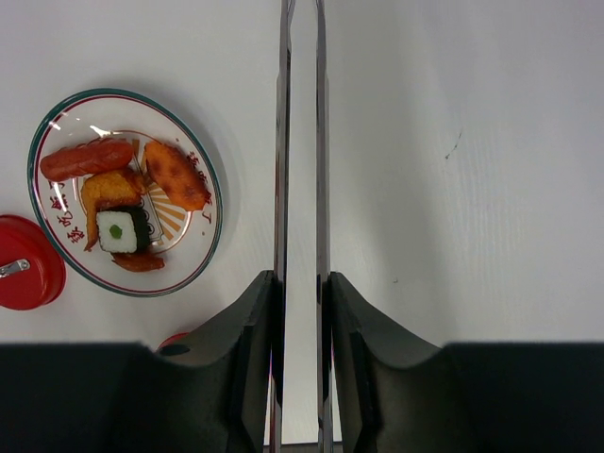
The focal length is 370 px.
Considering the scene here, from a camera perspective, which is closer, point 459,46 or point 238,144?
point 459,46

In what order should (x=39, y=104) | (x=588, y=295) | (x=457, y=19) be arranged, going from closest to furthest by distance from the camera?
(x=457, y=19) → (x=588, y=295) → (x=39, y=104)

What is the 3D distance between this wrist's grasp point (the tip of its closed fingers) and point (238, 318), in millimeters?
57

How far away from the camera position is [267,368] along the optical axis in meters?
0.119

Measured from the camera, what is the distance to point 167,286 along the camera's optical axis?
0.369m

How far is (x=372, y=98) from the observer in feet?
0.993

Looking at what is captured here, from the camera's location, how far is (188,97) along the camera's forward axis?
32.6 cm

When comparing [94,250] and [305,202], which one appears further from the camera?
[94,250]

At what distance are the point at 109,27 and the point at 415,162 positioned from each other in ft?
0.954

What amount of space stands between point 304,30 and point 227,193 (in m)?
0.155

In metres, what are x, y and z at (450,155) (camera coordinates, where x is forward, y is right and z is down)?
(0.306, 0.121, -0.063)

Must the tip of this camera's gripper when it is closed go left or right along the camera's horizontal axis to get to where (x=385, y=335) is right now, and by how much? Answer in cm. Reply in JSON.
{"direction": "right", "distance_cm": 2.0}

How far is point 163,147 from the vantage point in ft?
1.068

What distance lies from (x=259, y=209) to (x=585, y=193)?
0.912 ft

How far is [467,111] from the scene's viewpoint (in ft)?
0.965

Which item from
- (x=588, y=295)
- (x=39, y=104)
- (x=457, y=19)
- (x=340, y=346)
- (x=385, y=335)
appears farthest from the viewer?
(x=39, y=104)

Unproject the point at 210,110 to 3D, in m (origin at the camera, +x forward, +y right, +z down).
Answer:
(0.327, -0.084, -0.106)

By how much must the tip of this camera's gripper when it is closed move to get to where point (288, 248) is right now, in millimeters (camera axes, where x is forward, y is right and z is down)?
(207, -15, -2)

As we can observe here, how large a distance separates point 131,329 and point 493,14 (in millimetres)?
460

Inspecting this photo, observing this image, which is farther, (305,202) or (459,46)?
(305,202)

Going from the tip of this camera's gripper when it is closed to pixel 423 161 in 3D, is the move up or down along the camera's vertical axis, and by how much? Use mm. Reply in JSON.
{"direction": "up", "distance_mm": 77}

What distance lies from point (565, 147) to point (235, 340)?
320 millimetres

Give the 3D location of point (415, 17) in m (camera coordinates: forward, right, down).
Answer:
(0.280, 0.084, -0.163)

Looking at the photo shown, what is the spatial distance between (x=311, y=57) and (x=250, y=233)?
16.6 cm

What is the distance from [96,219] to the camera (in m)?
0.351

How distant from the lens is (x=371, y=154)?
1.038 ft

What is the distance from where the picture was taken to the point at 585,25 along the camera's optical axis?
0.265m
